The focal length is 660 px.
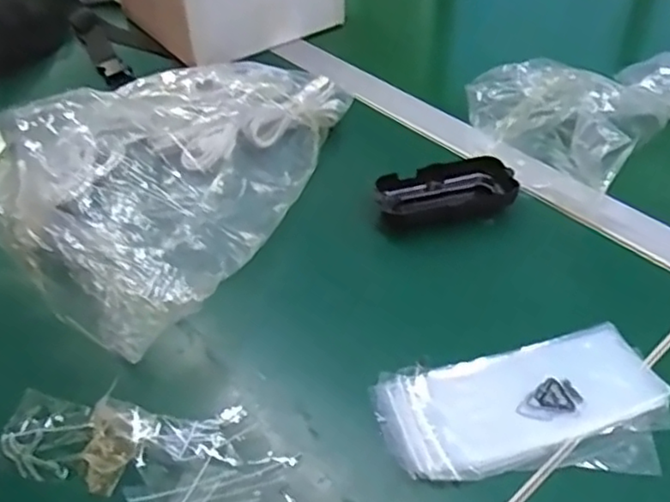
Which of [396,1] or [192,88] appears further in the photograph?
[396,1]

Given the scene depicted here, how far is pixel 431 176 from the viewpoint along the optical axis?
1.795ft

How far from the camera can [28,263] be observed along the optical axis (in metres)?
0.391

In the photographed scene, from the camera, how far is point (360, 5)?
2195 mm

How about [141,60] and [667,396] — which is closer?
[667,396]

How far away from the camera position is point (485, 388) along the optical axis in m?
0.420

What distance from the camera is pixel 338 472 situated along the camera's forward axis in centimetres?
38.7

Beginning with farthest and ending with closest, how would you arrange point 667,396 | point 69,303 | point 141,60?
point 141,60 → point 69,303 → point 667,396

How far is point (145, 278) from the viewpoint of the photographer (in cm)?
41.0

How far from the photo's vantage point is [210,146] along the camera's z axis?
582 mm

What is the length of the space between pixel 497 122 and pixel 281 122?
197 millimetres

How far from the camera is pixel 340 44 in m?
2.234

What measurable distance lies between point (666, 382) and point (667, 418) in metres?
0.024

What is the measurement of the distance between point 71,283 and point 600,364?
0.370m

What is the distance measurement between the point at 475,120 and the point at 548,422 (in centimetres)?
31.3

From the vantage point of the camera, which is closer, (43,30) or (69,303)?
(69,303)

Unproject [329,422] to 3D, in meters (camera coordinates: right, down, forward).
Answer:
(-0.003, 0.107, 0.413)

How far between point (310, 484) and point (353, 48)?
2.089 metres

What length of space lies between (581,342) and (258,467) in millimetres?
225

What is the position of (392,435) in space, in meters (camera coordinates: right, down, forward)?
(0.034, 0.108, 0.386)

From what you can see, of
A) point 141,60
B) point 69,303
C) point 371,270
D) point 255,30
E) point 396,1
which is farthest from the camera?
point 396,1

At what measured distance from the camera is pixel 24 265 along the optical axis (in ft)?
1.323

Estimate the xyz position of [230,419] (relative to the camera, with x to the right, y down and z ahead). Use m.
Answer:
(-0.065, 0.104, 0.411)
